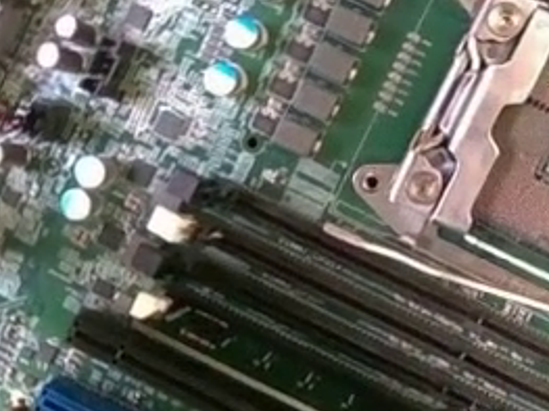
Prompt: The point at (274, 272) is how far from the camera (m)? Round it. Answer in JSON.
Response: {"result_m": 0.21}

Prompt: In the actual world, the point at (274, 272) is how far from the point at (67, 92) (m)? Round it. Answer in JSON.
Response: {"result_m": 0.07}

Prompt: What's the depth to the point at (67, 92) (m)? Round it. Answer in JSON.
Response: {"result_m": 0.23}

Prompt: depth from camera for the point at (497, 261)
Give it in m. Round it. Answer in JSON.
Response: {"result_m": 0.20}

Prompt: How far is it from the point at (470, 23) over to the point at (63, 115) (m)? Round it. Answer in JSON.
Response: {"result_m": 0.11}

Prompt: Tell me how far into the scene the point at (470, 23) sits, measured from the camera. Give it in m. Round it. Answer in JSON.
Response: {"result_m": 0.20}

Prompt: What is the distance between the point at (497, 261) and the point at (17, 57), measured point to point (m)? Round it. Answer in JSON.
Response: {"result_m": 0.14}

